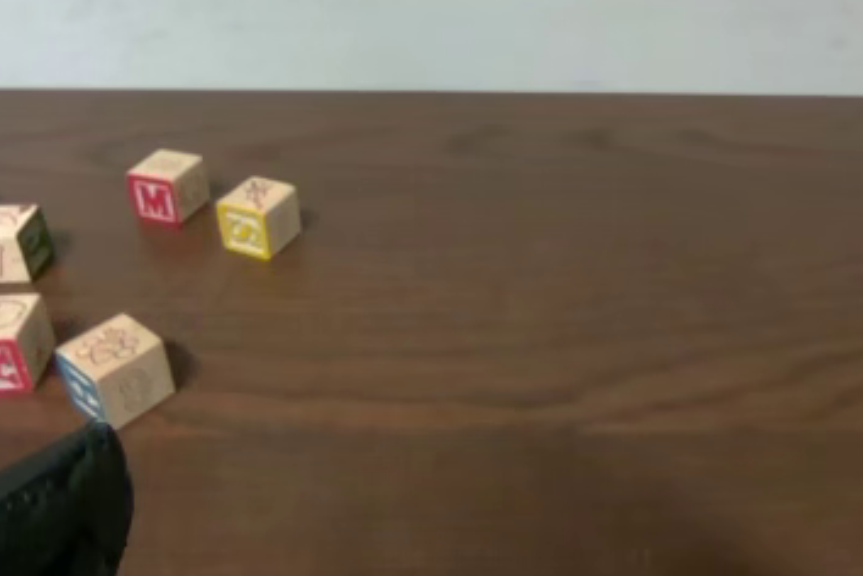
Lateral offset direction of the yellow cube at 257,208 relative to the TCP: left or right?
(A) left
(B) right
(A)
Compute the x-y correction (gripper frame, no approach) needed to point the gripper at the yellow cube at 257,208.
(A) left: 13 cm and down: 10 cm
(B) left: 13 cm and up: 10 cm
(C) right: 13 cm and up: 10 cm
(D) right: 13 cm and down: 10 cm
(A)
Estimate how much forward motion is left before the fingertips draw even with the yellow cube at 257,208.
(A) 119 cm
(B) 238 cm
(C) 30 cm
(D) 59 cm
(C)
